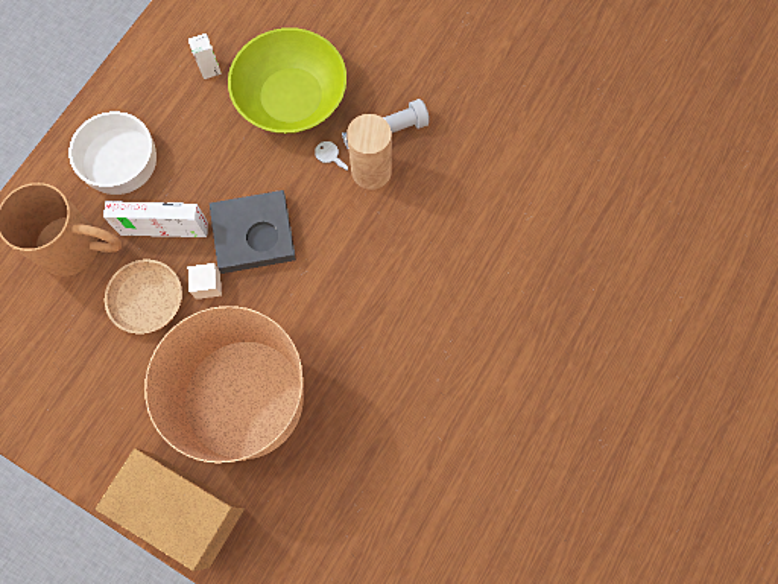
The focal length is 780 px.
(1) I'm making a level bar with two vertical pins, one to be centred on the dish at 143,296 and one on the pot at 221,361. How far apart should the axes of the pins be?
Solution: Approx. 155 mm
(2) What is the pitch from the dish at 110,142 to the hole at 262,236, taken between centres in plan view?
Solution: Approx. 199 mm
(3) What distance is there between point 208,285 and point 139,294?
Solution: Approx. 86 mm
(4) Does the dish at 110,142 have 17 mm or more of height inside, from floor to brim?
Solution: Yes
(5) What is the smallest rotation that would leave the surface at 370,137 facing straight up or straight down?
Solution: Approx. 0 deg
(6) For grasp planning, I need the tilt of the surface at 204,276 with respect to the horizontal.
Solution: Approx. 0 deg
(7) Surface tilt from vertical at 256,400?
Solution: Approx. 90 deg
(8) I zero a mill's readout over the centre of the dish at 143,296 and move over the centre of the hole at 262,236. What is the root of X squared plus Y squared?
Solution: Approx. 141 mm
